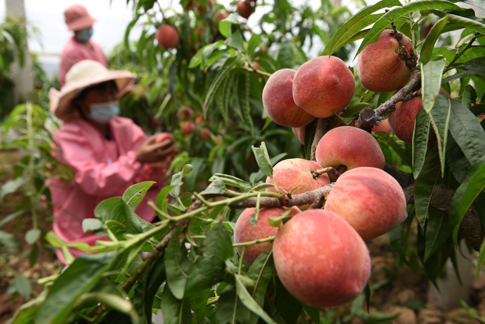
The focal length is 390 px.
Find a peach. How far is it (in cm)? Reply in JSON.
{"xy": [321, 259], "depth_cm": 28.5}
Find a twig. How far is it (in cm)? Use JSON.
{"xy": [287, 199], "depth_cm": 32.5}
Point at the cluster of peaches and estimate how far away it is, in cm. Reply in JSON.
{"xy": [354, 195], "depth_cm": 31.2}
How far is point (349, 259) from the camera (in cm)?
28.7
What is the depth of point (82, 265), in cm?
26.6
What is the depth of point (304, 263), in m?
0.287
